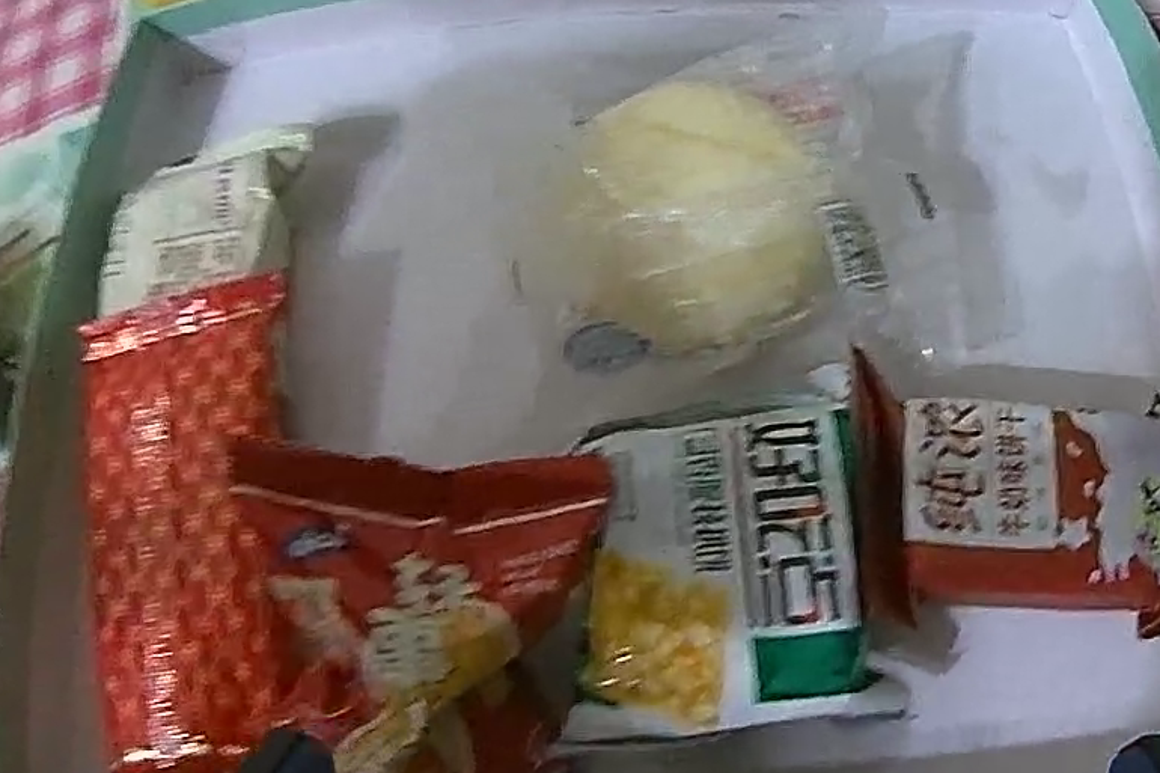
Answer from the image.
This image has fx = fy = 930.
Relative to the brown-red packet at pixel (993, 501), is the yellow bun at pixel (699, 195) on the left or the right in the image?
left

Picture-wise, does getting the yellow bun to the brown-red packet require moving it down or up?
down

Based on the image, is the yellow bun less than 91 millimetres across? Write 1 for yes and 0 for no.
1

